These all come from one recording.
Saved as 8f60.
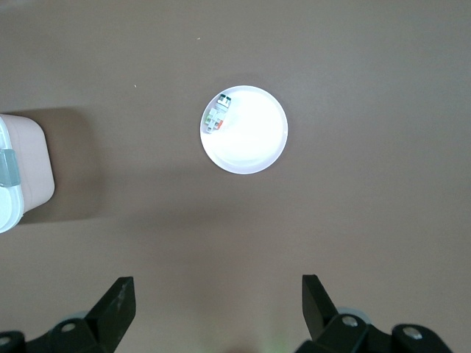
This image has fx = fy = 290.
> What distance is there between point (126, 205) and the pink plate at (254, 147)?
about 323 mm
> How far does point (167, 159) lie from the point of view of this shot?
about 634 mm
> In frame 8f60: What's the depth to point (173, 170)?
about 638 mm
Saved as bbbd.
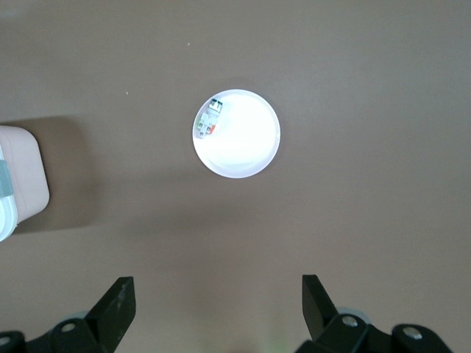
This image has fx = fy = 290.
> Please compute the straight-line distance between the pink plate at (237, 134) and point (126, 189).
about 281 mm
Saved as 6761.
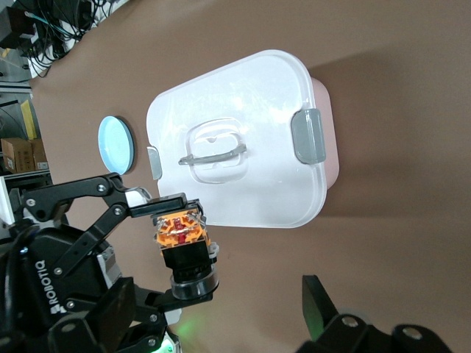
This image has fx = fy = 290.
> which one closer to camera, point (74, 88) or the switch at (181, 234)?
the switch at (181, 234)
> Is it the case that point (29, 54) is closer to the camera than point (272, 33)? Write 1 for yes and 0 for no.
0
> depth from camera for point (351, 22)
about 428 mm
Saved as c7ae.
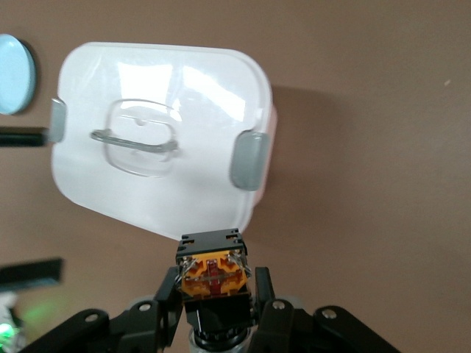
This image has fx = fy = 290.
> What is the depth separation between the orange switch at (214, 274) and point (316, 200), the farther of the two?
about 308 mm
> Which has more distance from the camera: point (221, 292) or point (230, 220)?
point (230, 220)
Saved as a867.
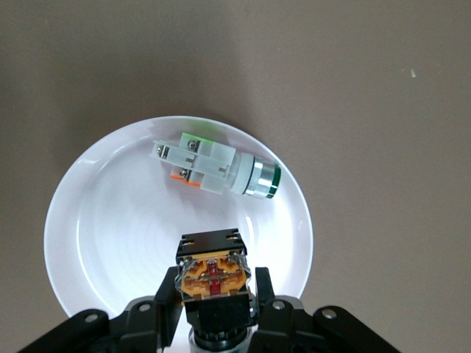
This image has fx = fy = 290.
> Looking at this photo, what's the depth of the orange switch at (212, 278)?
about 131 mm
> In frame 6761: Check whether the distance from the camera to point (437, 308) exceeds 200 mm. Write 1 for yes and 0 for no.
1
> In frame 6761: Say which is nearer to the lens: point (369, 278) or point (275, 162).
point (275, 162)
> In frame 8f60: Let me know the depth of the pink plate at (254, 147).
about 619 mm
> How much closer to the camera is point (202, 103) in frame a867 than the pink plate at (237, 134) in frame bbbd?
410 mm
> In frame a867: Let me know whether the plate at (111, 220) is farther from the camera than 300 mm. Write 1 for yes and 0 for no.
0
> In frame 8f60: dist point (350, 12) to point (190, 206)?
about 528 mm
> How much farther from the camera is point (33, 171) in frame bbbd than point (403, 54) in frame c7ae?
212 mm
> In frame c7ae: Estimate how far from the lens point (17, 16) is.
about 676 mm
